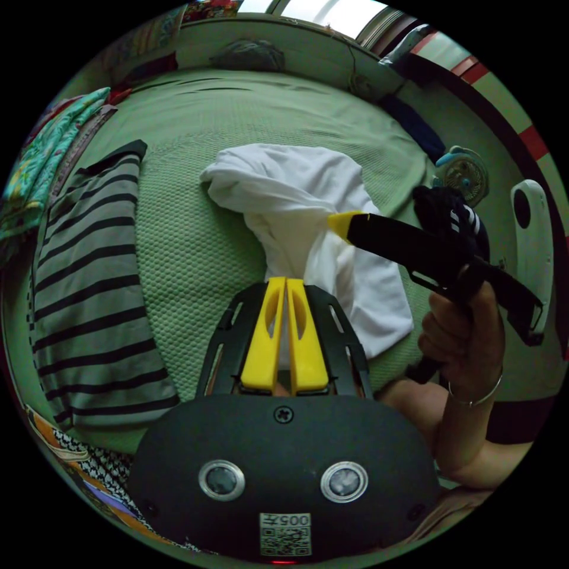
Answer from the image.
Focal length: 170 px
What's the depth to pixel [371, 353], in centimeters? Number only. 24.2
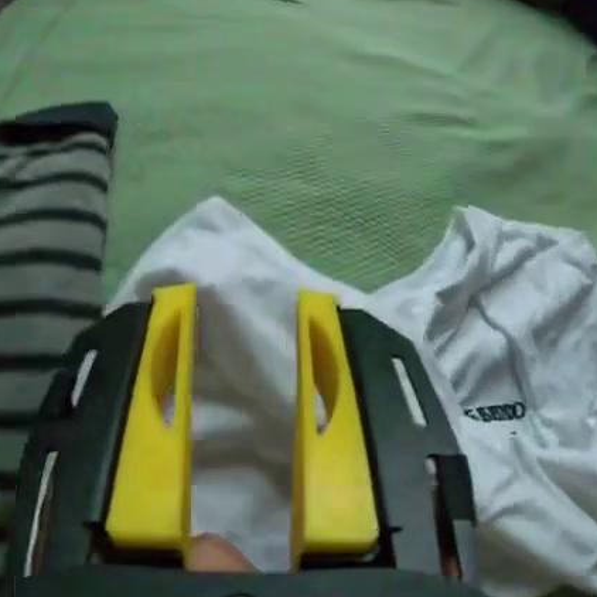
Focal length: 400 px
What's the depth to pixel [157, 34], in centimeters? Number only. 50.5
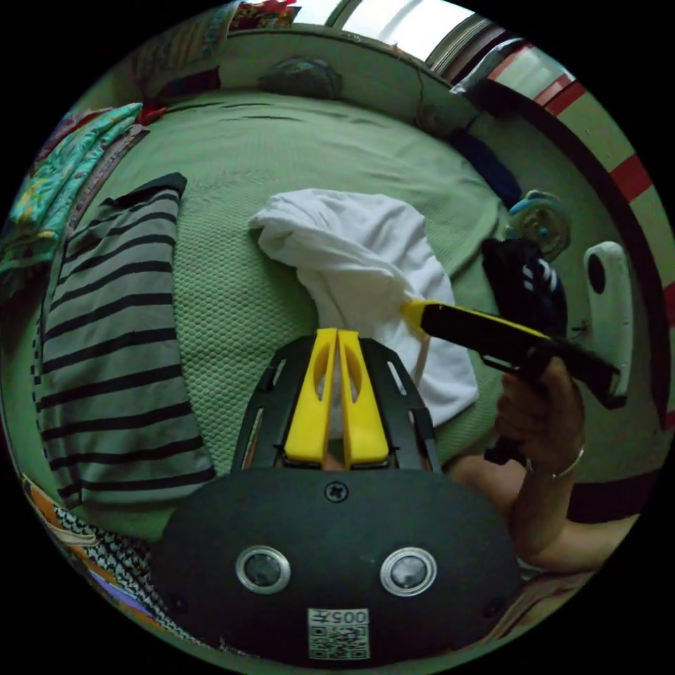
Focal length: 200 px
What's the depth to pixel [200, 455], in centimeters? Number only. 16.1
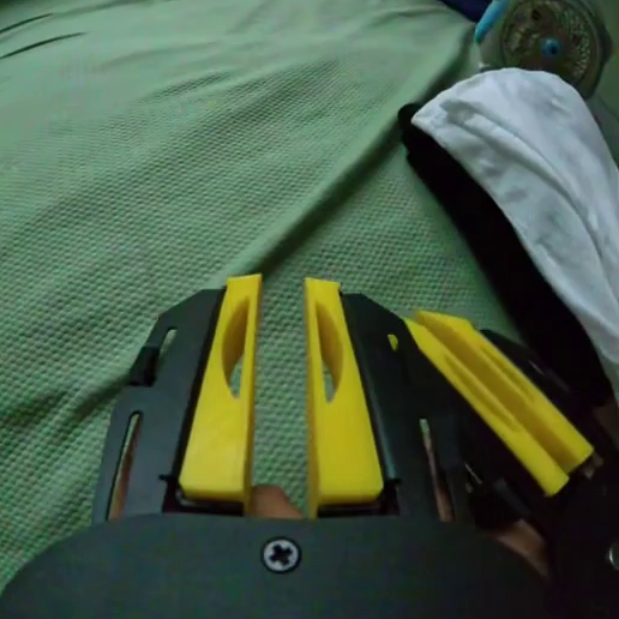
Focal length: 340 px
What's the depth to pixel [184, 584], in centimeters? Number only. 4.2
